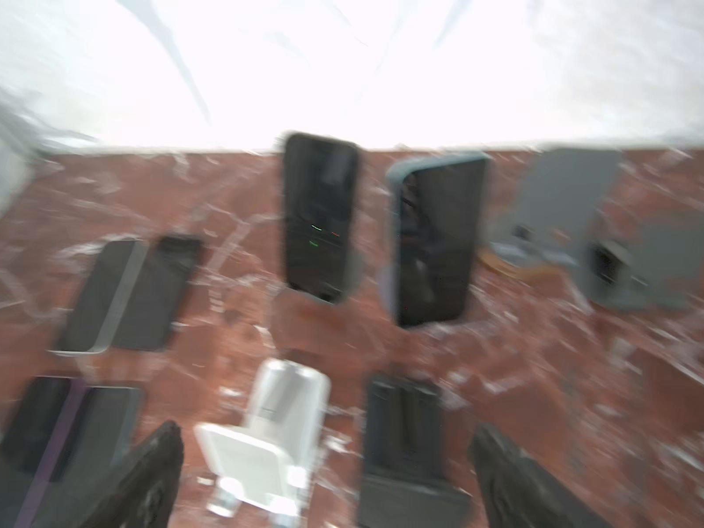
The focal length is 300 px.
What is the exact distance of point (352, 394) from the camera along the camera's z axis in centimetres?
29.1

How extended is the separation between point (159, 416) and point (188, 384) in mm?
38

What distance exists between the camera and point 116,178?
0.46 m

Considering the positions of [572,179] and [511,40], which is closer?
[572,179]

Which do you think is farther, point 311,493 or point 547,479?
point 311,493

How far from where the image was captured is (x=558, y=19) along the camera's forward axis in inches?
14.19

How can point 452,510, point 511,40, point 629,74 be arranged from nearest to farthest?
point 452,510, point 511,40, point 629,74

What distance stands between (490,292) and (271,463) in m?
0.27

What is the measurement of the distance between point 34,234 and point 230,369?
40.4cm

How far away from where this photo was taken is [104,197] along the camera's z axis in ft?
1.45

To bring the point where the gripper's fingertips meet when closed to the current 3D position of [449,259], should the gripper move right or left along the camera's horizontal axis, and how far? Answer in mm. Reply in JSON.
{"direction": "right", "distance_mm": 88}

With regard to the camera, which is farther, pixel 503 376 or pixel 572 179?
pixel 503 376

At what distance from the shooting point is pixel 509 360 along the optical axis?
30.3 cm

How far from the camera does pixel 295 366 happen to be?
0.28 meters

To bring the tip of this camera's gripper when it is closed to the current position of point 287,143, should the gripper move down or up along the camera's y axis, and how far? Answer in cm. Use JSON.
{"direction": "up", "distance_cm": 14.0}

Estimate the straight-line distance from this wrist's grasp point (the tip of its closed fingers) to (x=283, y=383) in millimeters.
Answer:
180

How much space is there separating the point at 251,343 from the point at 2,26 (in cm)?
56.0

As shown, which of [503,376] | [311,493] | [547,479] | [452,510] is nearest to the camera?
[547,479]

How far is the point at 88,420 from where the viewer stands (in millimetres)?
277

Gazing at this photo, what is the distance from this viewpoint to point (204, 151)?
1.576 feet

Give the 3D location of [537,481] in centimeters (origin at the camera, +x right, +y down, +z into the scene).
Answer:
(4.2, 4.6, 7.2)

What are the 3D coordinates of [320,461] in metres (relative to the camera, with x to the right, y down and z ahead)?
(-0.029, 0.166, 0.264)

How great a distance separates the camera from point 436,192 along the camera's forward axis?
0.726 feet

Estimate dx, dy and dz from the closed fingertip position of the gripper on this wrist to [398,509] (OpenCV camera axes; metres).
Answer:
(0.037, 0.080, 0.079)

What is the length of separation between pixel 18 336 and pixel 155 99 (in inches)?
14.67

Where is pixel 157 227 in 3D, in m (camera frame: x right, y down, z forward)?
(-0.282, -0.049, 0.405)

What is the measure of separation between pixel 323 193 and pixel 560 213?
21.6 centimetres
